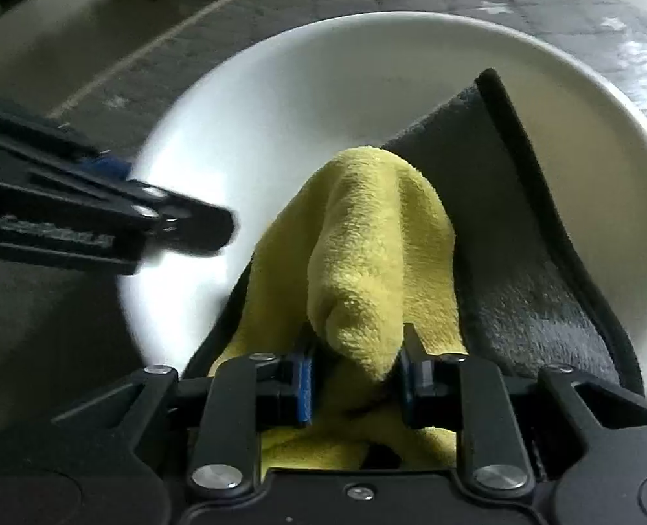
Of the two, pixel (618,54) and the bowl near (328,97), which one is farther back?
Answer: pixel (618,54)
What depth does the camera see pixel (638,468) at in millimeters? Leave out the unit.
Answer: 48
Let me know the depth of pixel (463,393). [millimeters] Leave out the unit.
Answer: 73
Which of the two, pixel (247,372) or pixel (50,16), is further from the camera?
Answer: pixel (50,16)
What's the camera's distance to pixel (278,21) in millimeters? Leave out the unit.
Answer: 393
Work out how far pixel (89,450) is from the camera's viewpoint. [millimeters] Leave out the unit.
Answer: 57
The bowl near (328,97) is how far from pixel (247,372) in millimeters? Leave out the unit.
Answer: 198
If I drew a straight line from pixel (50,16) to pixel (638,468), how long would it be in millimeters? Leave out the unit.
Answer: 3092
